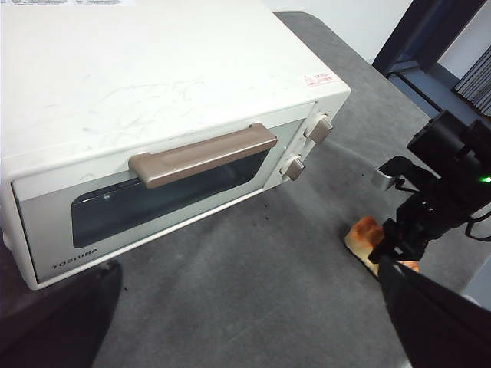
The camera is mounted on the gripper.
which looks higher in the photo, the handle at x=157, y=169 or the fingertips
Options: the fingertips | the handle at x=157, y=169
the handle at x=157, y=169
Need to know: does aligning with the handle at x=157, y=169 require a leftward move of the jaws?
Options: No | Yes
Yes
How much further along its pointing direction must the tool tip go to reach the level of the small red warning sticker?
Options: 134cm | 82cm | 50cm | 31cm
31cm
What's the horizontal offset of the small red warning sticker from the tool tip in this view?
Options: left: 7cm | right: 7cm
right: 7cm
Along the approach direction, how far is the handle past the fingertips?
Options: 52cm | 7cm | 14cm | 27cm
14cm
